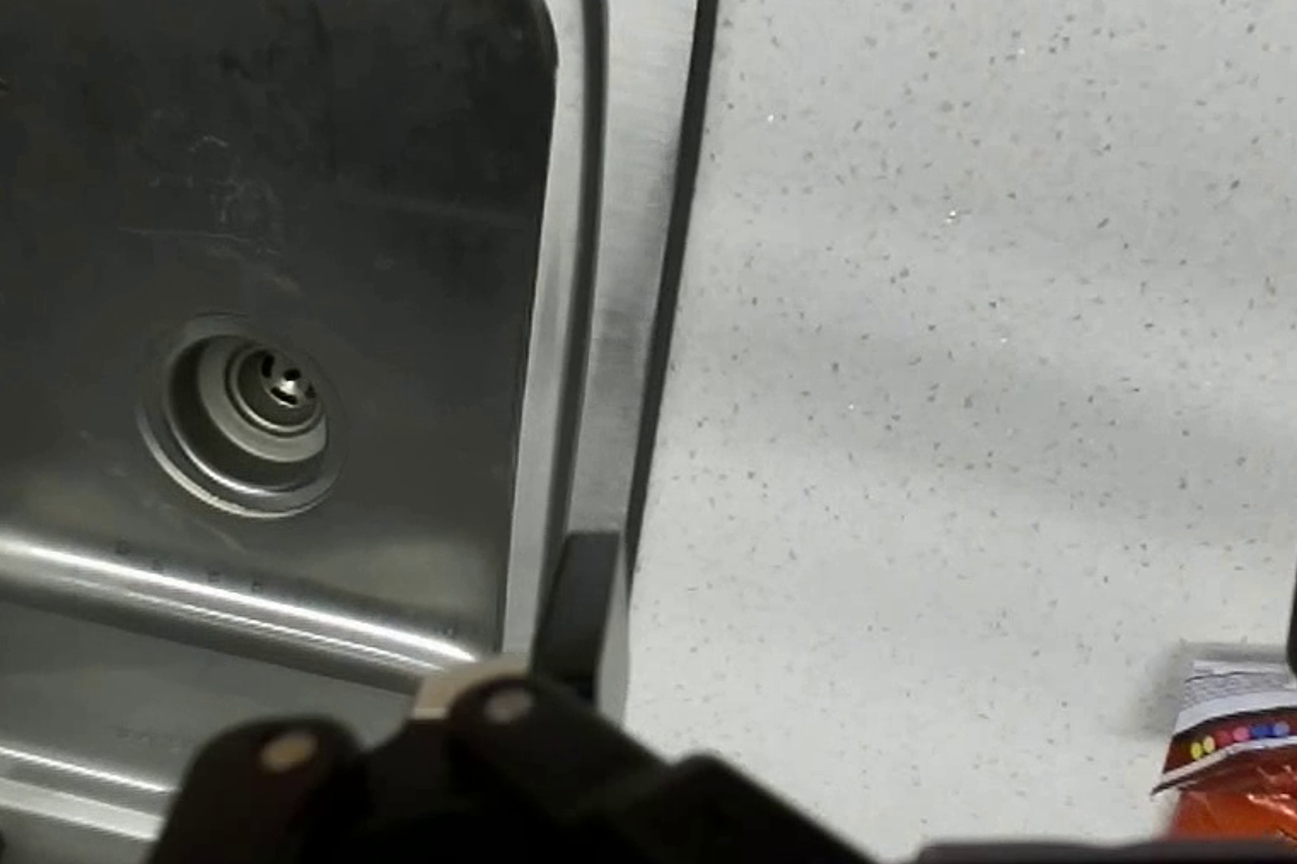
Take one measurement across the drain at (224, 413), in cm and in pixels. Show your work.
Actual size ≈ 9.9 cm
Edges: (163, 383), (334, 468)
Size in pixels = √((334 − 163)² + (468 − 383)²) = 191 px
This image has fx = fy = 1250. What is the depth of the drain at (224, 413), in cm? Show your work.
Distance from the camera = focal length × actual size / size in pixels = 1250 × 9.9 / 191 = 64.8 cm
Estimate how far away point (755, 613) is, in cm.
48.8
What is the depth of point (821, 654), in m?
0.493
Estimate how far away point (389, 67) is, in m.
0.538
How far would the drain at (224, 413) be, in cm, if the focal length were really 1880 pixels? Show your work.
Distance from the camera = focal length × actual size / size in pixels = 1880 × 9.9 / 191 = 97.4 cm
